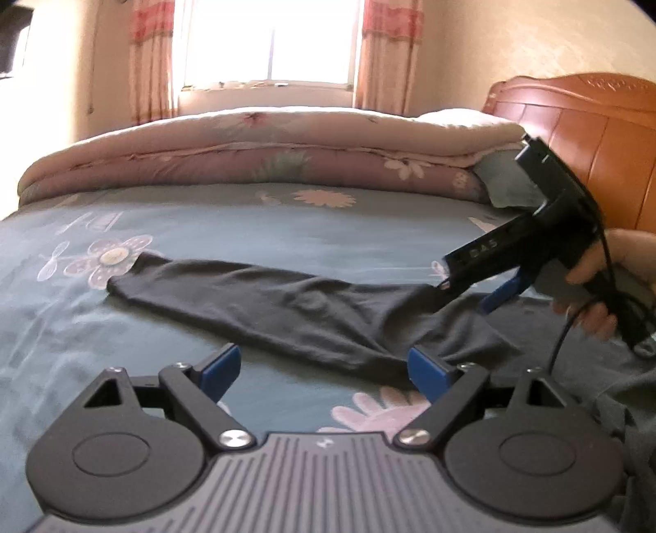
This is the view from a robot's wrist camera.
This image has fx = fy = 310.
**Question:** What's the distance to the blue flowered bed at pixel <287, 222> from the camera position?
**Answer:** about 551 millimetres

**Question:** Please verify whether the lens is less than 1400 millimetres from the surface at <327, 120>.
**Answer:** yep

**Question:** Distance of the surface at <106, 253> from camera < 960 millimetres?
**Answer:** yep

**Question:** Is the surface at <527, 362> further back in the scene than the surface at <347, 144>?
**Answer:** nope

**Question:** Which is the far one, the surface at <288, 75> or the surface at <552, 167>?
**Answer:** the surface at <288, 75>

**Question:** Tell me the distance between the camera and the surface at <299, 395>.
**Answer:** about 234 millimetres

